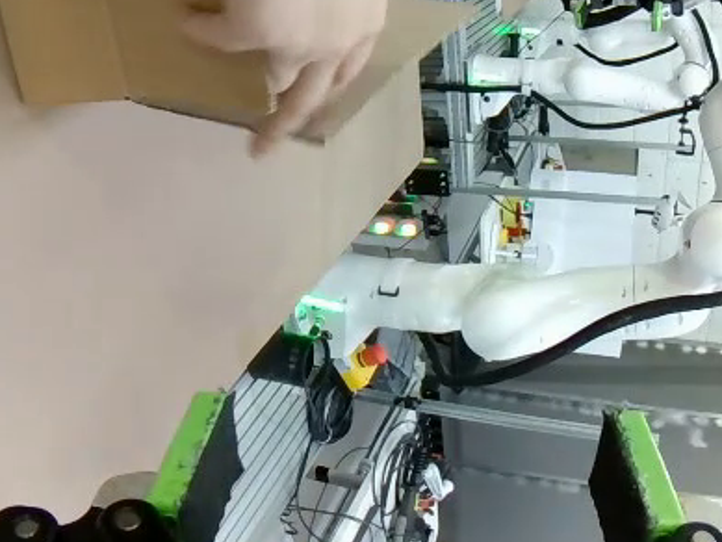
**Question:** Let me know the depth of the point at (116, 190).
a. 0.792 meters b. 0.510 meters c. 0.329 meters
**Answer:** b. 0.510 meters

**Question:** Let me know the depth of the point at (323, 294).
a. 1.044 meters b. 0.670 meters c. 0.430 meters d. 0.275 meters
**Answer:** a. 1.044 meters

**Question:** Let me know the depth of the point at (559, 453).
a. 6.175 meters b. 3.312 meters
**Answer:** b. 3.312 meters

**Question:** Let me know the depth of the point at (620, 537).
a. 0.116 meters b. 0.032 meters c. 0.061 meters
**Answer:** a. 0.116 meters

**Question:** Let me know the depth of the point at (481, 446).
a. 0.748 meters b. 3.438 meters c. 0.349 meters d. 1.603 meters
**Answer:** b. 3.438 meters

**Question:** Let me know the depth of the point at (427, 236).
a. 4.241 meters b. 2.592 meters c. 6.940 meters d. 11.356 meters
**Answer:** b. 2.592 meters

**Question:** What's the depth of the point at (64, 73) in this frame?
a. 0.381 meters b. 0.201 meters
**Answer:** a. 0.381 meters

**Question:** Determine the distance from the point at (620, 537) to the point at (116, 190).
a. 0.158 meters b. 0.275 meters c. 0.478 meters
**Answer:** c. 0.478 meters

